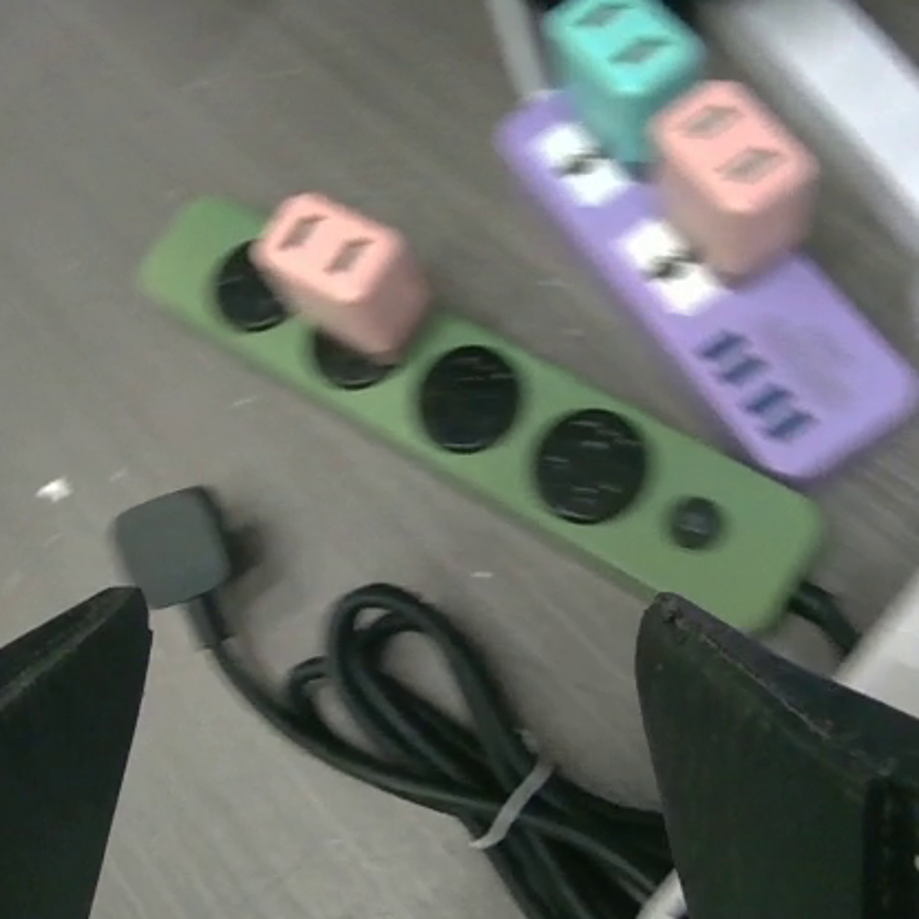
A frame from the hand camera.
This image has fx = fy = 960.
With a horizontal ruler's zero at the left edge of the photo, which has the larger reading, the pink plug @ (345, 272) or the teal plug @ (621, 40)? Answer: the teal plug
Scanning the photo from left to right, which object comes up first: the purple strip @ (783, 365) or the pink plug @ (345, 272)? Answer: the pink plug
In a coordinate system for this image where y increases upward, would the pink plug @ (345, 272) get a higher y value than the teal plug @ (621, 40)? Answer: no
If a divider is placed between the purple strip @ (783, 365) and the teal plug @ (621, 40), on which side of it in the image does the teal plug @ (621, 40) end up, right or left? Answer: left
